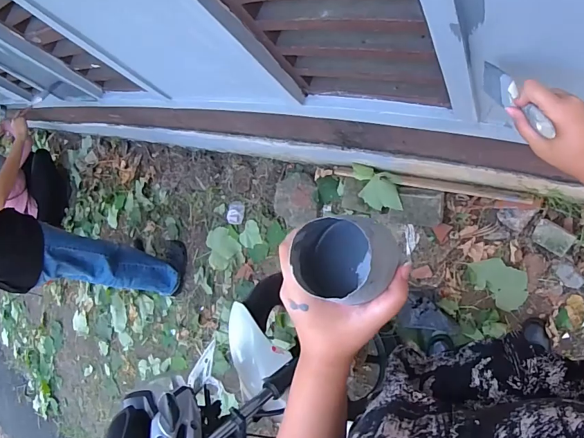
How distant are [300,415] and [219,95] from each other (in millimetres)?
928

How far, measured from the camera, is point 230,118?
1438mm

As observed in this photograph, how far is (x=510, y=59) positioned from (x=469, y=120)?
0.266 meters

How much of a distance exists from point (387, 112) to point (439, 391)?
2.200 ft

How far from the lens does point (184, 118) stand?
5.277 ft

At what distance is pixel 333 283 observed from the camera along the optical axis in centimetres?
32.3

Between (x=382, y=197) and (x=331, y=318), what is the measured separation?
1.041 m

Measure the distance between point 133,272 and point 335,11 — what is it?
140.6 cm

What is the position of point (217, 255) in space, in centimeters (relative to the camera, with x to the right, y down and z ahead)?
(-33.2, 15.6, 184.2)

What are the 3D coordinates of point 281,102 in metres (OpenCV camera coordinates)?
(-0.035, -0.284, 1.033)

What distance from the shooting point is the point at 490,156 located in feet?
3.395

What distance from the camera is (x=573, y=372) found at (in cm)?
34.7

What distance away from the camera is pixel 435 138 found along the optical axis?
1.043 meters

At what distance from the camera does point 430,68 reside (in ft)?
2.390

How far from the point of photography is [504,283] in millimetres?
1250

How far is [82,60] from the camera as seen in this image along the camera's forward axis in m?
1.187

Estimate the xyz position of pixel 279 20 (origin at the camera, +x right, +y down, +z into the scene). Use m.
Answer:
(-0.044, -0.366, 0.743)
